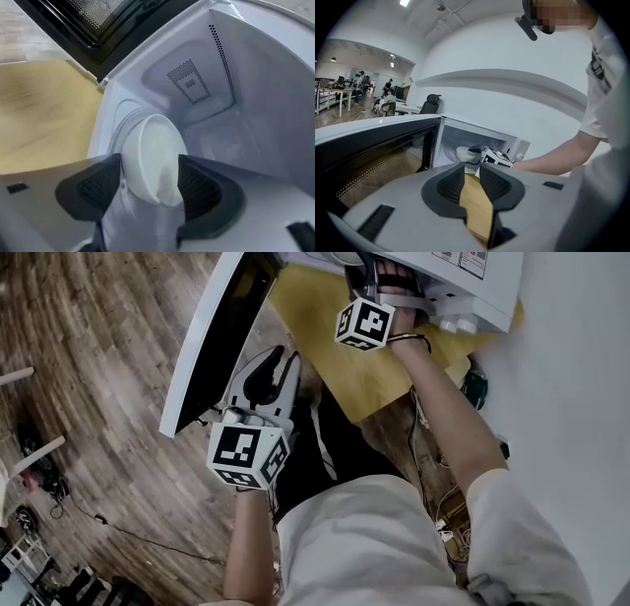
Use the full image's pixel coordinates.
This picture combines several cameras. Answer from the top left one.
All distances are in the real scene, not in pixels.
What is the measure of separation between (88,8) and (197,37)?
0.566ft

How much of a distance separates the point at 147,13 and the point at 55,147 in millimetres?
212

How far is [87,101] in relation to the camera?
172 mm

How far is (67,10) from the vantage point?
0.282ft

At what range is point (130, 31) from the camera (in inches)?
4.76

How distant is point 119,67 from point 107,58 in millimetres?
25

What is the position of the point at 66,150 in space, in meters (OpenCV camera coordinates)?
(-0.117, 0.038, 0.126)

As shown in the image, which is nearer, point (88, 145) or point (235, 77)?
point (88, 145)

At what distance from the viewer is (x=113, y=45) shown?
0.14 metres

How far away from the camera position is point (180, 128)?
13.22 inches

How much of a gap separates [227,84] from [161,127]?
0.19 m

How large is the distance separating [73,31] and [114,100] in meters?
0.14

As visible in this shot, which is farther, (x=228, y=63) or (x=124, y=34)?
(x=228, y=63)

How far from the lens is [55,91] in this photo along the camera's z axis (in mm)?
127

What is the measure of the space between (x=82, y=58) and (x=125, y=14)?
0.352 ft

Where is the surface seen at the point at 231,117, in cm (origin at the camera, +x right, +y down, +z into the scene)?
(20.5, -1.6, 29.2)

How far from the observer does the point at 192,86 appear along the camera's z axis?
248 millimetres

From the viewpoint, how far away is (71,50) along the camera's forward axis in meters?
0.14

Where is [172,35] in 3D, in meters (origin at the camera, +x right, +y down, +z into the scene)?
(0.022, -0.117, 0.120)

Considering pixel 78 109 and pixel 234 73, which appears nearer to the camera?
pixel 78 109

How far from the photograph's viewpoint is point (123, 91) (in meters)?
0.19
